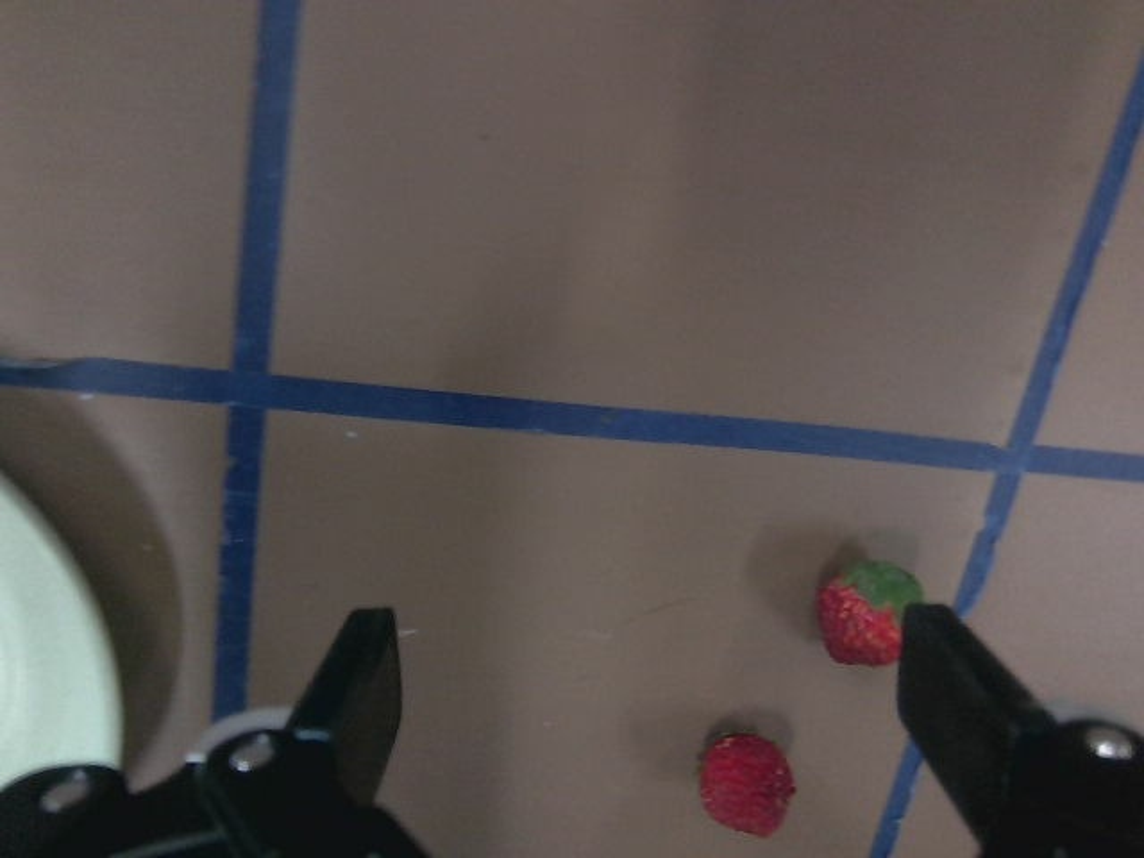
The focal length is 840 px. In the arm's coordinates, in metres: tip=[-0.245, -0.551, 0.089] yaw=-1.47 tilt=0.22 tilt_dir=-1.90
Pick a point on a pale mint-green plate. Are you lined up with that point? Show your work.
Pale mint-green plate: pixel (61, 706)
Where the gripper would land: (568, 467)
Gap right in the picture ≈ -0.144 m
Gap up in the picture ≈ -0.054 m
Picture right, in the arm's axes = (cos(yaw), sin(yaw)) = (cos(-1.47), sin(-1.47)) = (0.101, -0.995)
Picture up, in the arm's axes = (-sin(yaw), cos(yaw)) = (0.995, 0.101)
Move = gap right × picture right + gap up × picture up = -0.144 × (0.101, -0.995) + (-0.054) × (0.995, 0.101) = (-0.068, 0.138) m
Goal = tip + move = (-0.245, -0.551) + (-0.068, 0.138) = (-0.313, -0.413) m
Distance to move = √((-0.068)² + 0.138²) = 0.154 m
Lined up (within 0.02 m)? 0.154 ≥ 0.02, so no
